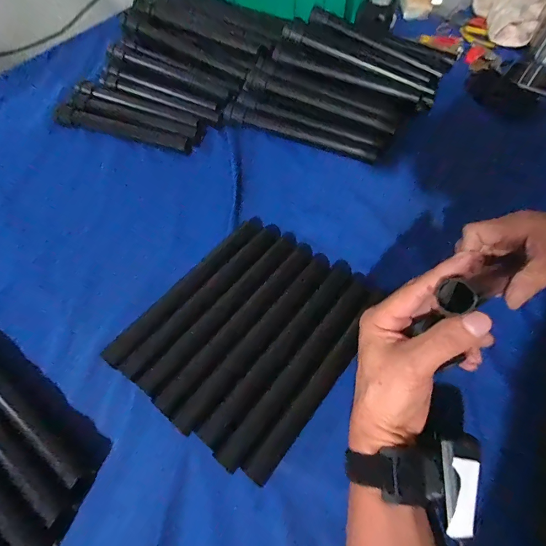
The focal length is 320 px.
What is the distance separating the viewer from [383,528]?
0.732 feet

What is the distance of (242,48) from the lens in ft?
1.830

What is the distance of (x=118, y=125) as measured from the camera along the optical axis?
0.525m

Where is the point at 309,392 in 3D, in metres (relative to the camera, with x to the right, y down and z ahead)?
(0.037, 0.123, 0.331)

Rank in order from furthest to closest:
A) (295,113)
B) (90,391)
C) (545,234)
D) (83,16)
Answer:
1. (83,16)
2. (295,113)
3. (90,391)
4. (545,234)

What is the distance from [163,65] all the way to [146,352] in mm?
522

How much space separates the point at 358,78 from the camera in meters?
0.516

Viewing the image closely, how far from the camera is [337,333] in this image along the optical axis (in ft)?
1.181

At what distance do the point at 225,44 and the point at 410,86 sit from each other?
32.6 centimetres

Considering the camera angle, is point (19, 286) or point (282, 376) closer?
point (282, 376)

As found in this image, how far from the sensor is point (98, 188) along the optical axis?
0.478 meters

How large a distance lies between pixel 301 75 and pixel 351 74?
80 mm

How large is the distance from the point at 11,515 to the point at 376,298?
1.268 feet

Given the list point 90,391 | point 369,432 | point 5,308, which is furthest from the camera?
point 5,308

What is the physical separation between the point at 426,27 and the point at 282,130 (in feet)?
1.480

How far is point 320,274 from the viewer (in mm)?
382

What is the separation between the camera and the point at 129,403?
324 millimetres

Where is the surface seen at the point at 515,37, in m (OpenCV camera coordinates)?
(0.465, -0.451, 0.615)

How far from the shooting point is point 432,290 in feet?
0.756

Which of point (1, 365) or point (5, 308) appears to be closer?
point (1, 365)

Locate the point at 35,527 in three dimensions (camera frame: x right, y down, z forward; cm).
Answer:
(-19.0, 20.4, 25.7)

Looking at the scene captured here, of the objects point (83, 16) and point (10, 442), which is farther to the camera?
point (83, 16)

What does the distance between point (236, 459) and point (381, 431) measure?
127 millimetres
